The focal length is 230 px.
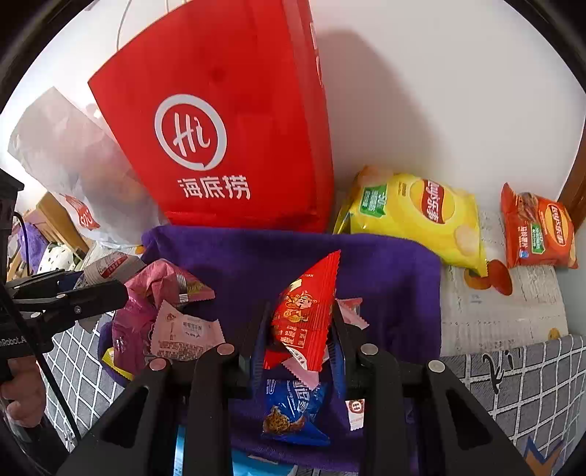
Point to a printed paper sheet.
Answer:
[491, 315]

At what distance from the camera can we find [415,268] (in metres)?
0.186

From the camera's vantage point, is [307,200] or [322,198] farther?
[322,198]

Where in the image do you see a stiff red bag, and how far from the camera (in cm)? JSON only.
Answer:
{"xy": [227, 121], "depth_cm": 15.4}

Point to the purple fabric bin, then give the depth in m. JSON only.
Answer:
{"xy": [293, 256], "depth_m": 0.242}

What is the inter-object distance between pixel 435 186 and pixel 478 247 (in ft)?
0.297

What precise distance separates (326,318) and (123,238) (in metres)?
0.362

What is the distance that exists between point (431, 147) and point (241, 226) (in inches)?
10.21

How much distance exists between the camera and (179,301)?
0.700ft

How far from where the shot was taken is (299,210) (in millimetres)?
214

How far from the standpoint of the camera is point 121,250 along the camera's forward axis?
32.1 cm

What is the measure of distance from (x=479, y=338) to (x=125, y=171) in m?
0.478

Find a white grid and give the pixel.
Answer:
(527, 381)

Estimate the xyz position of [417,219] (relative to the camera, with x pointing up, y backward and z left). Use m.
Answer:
(0.031, -0.216, -0.128)

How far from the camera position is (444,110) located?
190 mm

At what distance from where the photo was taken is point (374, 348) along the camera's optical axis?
7.7 cm

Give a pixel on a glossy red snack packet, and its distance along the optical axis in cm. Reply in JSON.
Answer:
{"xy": [304, 311], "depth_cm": 9.3}

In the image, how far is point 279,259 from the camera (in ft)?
0.811

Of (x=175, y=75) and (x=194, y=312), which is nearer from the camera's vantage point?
(x=175, y=75)

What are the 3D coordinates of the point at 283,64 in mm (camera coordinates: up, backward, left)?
(118, -109, 9)

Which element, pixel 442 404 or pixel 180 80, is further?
pixel 180 80

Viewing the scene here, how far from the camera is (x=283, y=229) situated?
240 mm
